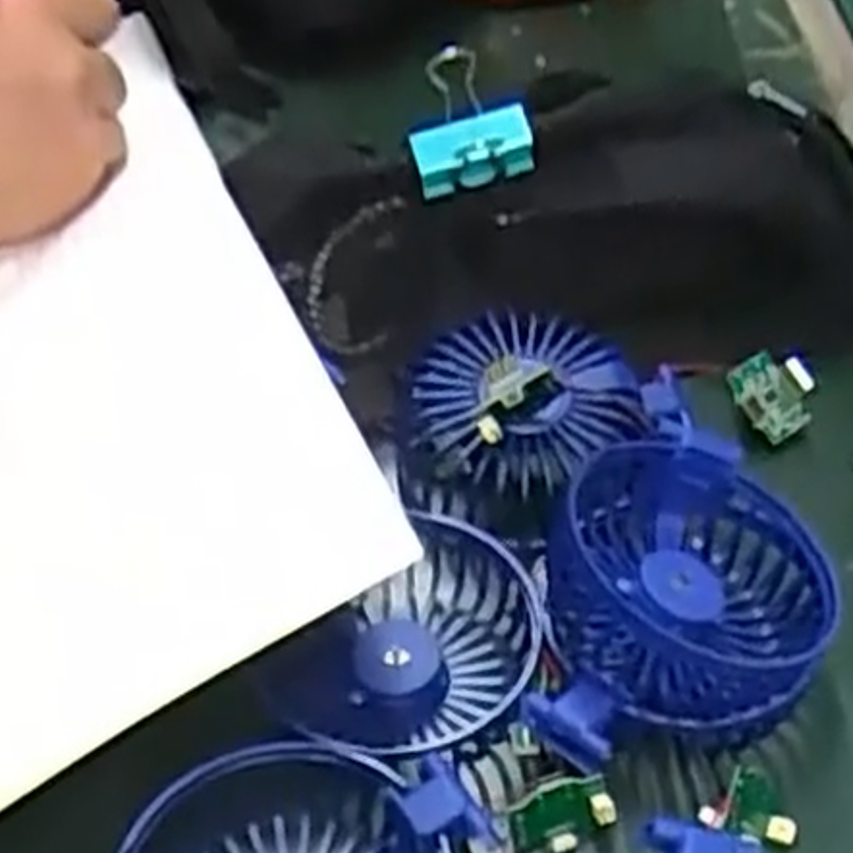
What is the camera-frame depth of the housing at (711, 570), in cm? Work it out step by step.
Opposite edges: (694, 443), (694, 739)
True span across the view ≈ 9.3 cm
Apparent span = 739 − 443 = 296 px
Focal length ≈ 1410 px
Depth = focal length × true span / apparent span = 1410 × 9.3 / 296 = 44.3 cm
